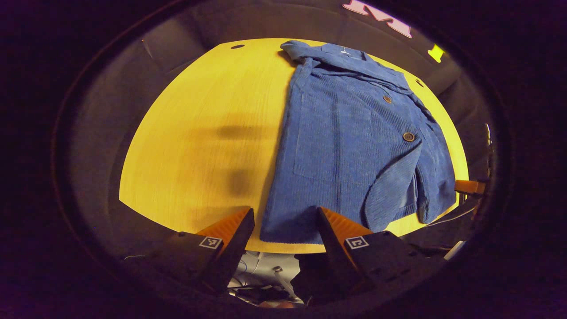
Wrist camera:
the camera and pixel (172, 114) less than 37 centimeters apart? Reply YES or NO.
YES
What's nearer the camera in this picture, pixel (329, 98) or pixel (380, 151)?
Pixel (380, 151)
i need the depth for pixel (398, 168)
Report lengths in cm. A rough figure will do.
16 centimeters
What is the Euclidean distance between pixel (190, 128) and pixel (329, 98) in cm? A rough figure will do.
23 centimeters
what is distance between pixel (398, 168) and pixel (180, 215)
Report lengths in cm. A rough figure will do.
32 centimeters
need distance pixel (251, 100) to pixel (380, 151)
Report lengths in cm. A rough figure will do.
22 centimeters
